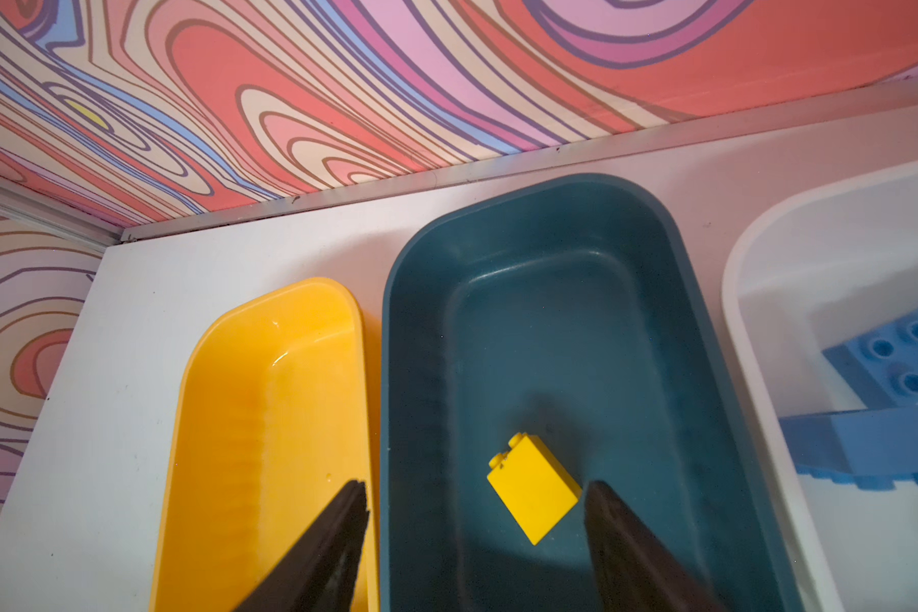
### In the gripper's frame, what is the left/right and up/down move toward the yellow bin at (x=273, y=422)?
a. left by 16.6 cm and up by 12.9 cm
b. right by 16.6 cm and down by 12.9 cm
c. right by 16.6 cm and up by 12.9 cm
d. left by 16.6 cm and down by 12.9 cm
d

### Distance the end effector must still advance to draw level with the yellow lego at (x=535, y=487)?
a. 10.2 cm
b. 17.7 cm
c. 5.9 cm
c

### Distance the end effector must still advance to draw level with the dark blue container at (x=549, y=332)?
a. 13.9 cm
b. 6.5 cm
a

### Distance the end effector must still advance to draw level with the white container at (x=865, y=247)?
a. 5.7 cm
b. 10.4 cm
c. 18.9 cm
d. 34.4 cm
b

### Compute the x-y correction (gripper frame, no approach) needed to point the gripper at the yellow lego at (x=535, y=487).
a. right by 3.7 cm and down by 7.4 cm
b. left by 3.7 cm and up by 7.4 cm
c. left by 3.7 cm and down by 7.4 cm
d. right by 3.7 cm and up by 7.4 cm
a

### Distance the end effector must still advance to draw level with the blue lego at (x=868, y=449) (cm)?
2.2 cm

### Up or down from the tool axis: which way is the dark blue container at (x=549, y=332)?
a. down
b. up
a

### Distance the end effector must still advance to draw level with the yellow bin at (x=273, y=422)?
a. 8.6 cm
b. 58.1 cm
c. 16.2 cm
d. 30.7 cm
c

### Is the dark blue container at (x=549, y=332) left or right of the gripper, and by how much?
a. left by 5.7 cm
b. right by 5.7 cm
b

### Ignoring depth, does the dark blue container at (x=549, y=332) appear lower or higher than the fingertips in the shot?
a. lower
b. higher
b

